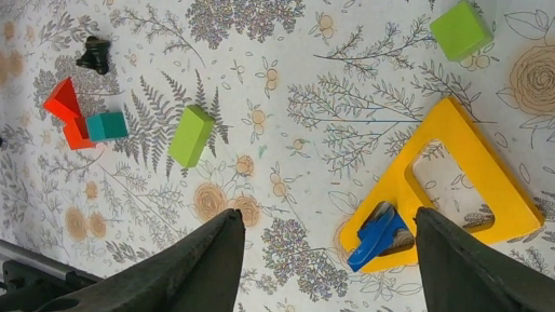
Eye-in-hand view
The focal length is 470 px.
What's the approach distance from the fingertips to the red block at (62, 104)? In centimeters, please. 27.1 centimeters
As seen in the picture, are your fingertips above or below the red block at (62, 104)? Below
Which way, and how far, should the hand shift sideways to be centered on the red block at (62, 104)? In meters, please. Left: 0.280 meters
